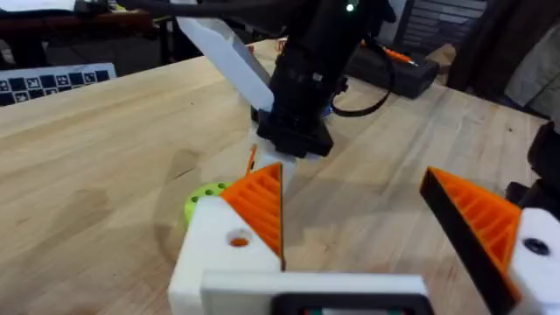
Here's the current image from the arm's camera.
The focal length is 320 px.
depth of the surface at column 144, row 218 Around 14.2 inches
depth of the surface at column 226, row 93 Around 25.6 inches
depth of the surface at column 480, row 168 Around 21.9 inches
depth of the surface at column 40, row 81 Around 51.0 inches
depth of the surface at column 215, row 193 Around 14.9 inches
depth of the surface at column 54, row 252 Around 12.3 inches
